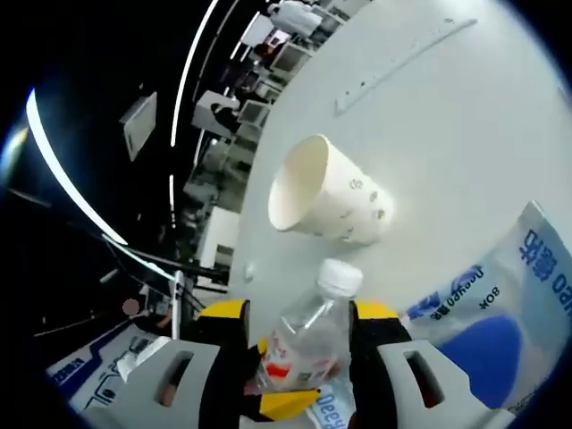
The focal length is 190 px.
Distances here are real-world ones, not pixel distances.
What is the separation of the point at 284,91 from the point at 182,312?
3.066ft

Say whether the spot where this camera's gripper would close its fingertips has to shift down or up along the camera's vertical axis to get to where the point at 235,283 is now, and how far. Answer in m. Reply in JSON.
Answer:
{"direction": "down", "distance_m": 0.114}

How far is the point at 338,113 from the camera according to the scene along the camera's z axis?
26.1cm

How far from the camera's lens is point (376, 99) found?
0.19 meters

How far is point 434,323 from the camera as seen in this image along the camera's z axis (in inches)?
3.14

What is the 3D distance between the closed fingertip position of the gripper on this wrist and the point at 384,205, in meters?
0.08

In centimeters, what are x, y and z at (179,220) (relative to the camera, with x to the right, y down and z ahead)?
(-285.9, 5.1, 399.6)

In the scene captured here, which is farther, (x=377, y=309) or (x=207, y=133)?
(x=207, y=133)

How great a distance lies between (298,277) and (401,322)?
0.14 meters

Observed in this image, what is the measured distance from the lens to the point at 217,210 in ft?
6.18

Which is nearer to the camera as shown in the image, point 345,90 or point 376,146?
point 376,146

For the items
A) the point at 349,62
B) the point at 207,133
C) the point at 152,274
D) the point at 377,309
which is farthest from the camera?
the point at 207,133

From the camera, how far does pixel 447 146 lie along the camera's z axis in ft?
0.34

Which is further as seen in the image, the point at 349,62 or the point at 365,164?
the point at 349,62

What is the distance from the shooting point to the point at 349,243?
173mm

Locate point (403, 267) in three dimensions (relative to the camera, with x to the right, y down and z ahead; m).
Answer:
(0.077, 0.036, 0.117)

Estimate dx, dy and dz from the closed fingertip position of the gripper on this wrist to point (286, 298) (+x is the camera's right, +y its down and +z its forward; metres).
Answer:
(-0.024, 0.051, 0.105)

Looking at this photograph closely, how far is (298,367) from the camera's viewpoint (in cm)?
10.6

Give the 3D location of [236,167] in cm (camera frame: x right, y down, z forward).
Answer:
(-147.1, -124.8, 438.4)

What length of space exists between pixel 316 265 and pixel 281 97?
802 millimetres

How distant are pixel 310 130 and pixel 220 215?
176.5cm

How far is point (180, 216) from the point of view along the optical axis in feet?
13.22

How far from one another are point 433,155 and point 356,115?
0.455ft

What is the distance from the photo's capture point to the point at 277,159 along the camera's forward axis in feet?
1.48

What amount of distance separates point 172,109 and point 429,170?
15.593 feet

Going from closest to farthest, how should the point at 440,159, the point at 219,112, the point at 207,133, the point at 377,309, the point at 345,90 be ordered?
the point at 377,309 < the point at 440,159 < the point at 345,90 < the point at 219,112 < the point at 207,133

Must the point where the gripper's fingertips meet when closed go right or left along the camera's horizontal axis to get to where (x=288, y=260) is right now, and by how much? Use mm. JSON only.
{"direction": "left", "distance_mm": 22}
